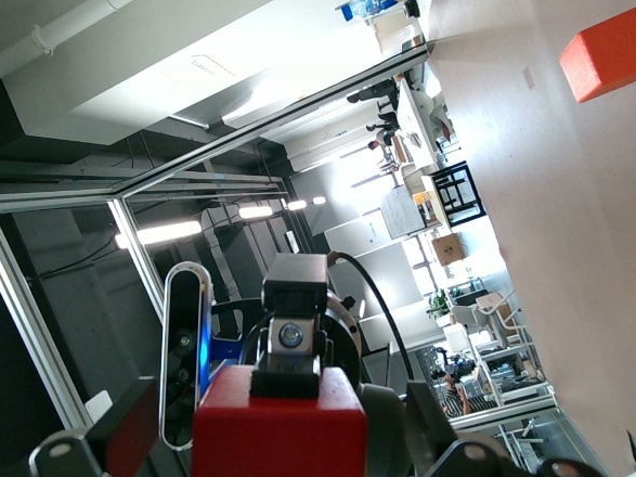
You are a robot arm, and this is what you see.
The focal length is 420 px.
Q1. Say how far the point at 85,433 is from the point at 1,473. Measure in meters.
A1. 0.024

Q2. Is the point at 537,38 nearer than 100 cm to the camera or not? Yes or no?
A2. yes

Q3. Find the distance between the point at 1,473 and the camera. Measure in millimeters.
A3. 102

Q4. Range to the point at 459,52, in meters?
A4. 0.944

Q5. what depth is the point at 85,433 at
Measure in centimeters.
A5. 12.5

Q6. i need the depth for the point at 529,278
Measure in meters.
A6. 1.078

